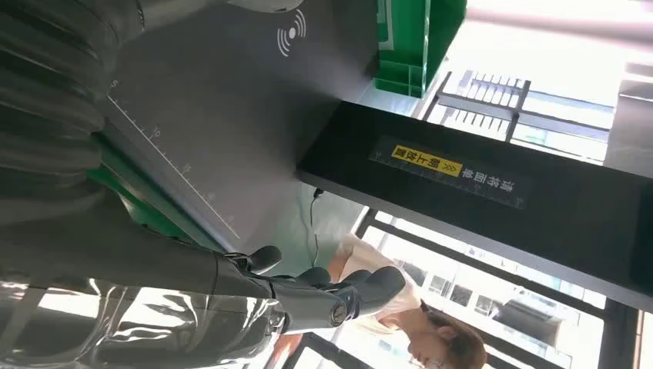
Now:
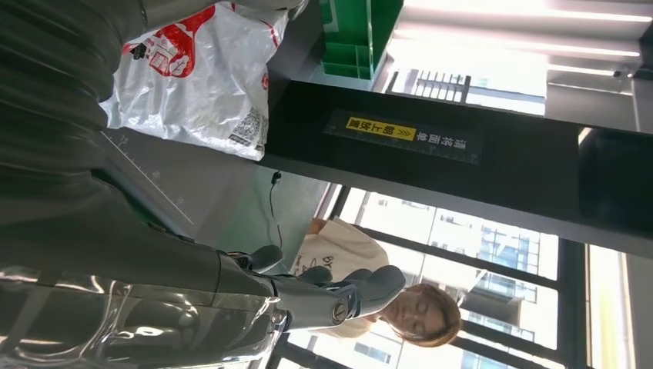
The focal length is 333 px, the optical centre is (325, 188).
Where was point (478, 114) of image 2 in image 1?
[530, 155]
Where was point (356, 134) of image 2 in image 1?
[400, 163]
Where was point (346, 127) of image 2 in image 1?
[392, 155]
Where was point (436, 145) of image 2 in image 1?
[481, 184]
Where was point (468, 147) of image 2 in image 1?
[515, 191]
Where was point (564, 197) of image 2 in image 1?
[614, 258]
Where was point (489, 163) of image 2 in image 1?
[535, 210]
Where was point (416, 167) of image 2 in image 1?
[459, 205]
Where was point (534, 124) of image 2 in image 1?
[596, 174]
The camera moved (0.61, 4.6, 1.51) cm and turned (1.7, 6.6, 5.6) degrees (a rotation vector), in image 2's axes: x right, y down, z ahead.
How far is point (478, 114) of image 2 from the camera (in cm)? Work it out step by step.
Match in image 1: (530, 155)
Lens distortion: small
With the camera's turn undone = (530, 155) rotated by (-1.7, -6.6, -5.6) degrees = (477, 150)
Shift in y = 150 - 114 = 36 px
Pixels from centre = 150 - 188 = -38 px
Depth = (focal length * move down - pixels from centre * move ahead) / shift = (333 * 4.6 - (-38) * 1.51) / 36 = (1531.8 - (-57.38)) / 36 = 1589.18 / 36 = 44.1 cm
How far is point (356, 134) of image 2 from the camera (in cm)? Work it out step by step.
Match in image 1: (400, 163)
Lens distortion: small
With the camera's turn undone = (400, 163) rotated by (-1.7, -6.6, -5.6) degrees = (358, 168)
Shift in y = 168 - 134 = 34 px
Pixels from centre = 168 - 188 = -20 px
Depth = (focal length * move down - pixels from centre * move ahead) / shift = (333 * 4.6 - (-20) * 1.51) / 34 = (1531.8 - (-30.2)) / 34 = 1562 / 34 = 45.9 cm
